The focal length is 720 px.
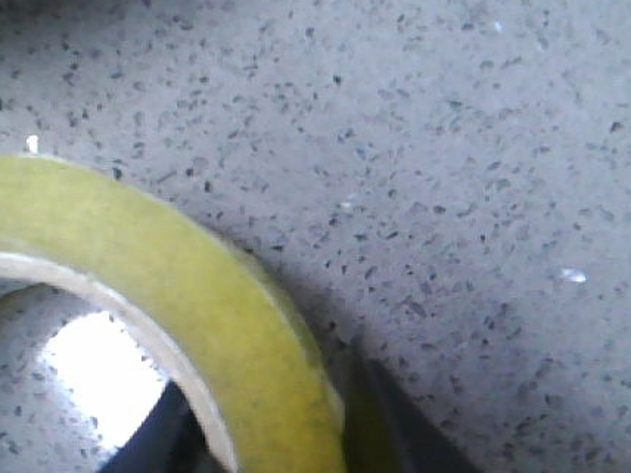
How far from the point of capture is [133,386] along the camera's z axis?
16.2cm

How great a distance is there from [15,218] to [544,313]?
0.120 m

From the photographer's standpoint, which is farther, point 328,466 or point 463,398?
point 463,398

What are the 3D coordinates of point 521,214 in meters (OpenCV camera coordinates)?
(0.048, -0.005, 0.174)

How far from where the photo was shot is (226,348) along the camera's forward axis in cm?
9.9

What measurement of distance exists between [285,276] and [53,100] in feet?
0.230

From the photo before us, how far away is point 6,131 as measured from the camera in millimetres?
170

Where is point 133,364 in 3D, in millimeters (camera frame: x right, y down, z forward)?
(-41, 29, 163)

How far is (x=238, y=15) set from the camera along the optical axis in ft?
0.585

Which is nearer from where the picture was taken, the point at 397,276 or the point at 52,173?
the point at 52,173

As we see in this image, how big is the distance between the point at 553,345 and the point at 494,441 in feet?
0.083

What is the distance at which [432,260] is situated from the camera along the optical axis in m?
0.171

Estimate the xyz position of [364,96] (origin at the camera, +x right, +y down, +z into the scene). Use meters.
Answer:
(0.012, -0.034, 0.177)

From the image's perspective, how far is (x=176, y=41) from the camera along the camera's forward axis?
0.578ft

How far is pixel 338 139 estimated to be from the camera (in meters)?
0.175

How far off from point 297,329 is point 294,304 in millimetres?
59

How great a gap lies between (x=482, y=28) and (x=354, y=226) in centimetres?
5.9

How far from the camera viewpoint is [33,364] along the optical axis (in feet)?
0.529

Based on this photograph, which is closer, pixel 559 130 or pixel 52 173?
pixel 52 173

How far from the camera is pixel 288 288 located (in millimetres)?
168

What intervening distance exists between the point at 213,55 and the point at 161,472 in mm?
119
